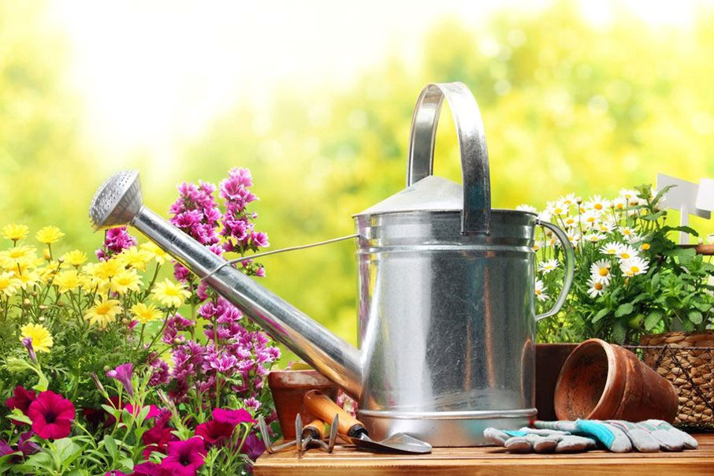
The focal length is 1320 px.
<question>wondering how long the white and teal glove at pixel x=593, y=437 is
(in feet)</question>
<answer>around 0.7 feet</answer>
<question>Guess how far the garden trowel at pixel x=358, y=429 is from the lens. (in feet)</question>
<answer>around 4.6 feet</answer>
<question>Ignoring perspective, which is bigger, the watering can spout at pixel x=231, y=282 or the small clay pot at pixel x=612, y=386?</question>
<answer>the watering can spout</answer>
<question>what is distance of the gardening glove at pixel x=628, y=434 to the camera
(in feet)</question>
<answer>around 4.5 feet</answer>
